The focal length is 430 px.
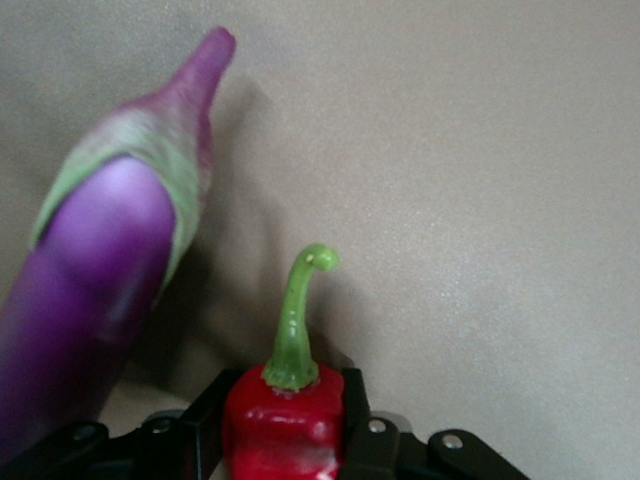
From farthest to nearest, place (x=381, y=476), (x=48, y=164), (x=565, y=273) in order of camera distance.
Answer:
1. (x=565, y=273)
2. (x=48, y=164)
3. (x=381, y=476)

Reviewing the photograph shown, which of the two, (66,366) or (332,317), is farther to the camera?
(332,317)

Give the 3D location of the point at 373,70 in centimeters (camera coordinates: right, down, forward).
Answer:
(1.7, -5.3, 13.3)

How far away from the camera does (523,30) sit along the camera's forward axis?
13.5cm

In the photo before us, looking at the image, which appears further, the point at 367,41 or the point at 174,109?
the point at 367,41

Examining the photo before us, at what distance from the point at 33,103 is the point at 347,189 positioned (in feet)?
0.326

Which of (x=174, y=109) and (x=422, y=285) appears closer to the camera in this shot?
(x=174, y=109)

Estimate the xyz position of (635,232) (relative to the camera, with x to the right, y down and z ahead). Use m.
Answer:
(0.113, -0.003, 0.153)

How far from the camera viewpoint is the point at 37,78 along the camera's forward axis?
12.5 cm

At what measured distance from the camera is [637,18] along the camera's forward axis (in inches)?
5.42

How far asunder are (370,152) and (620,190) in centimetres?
9.1

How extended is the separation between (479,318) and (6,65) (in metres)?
0.173

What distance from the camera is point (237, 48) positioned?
0.422 ft

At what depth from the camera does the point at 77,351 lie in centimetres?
10.5

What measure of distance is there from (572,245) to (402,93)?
8.2cm

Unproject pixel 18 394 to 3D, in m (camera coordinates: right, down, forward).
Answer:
(-0.075, 0.038, 0.102)

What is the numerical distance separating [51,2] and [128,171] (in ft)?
0.215

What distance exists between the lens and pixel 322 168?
13.8 centimetres

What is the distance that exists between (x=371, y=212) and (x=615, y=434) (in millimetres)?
137

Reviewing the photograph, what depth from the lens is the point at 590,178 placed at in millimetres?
147

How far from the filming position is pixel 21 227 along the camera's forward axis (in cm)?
13.3

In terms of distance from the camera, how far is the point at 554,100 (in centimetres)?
14.0

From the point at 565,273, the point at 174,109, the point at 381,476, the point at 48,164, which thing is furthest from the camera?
the point at 565,273
